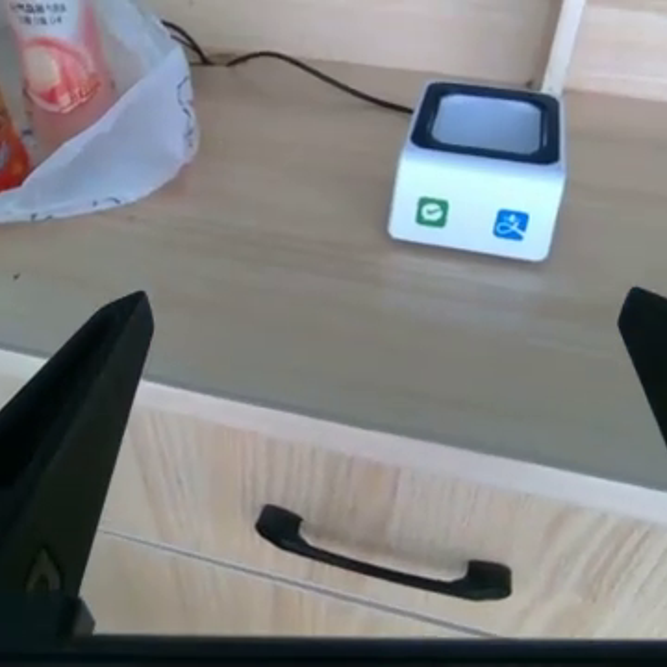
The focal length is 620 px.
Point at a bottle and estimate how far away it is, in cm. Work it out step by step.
Pixel: (71, 93)
Edges: (24, 77), (105, 59)
Size in the image = sqrt((105 - 24)**2 + (77 - 59)**2) = 83 px
Actual size ~ 5.5 cm
Distance = focal length * actual size / size in the image = 620 * 5.5 / 83 = 41.1 cm
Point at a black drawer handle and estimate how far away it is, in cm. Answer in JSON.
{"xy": [486, 584], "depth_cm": 30.6}
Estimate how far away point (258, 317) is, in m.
0.312
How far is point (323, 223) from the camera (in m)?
0.382
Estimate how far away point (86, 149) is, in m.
0.372
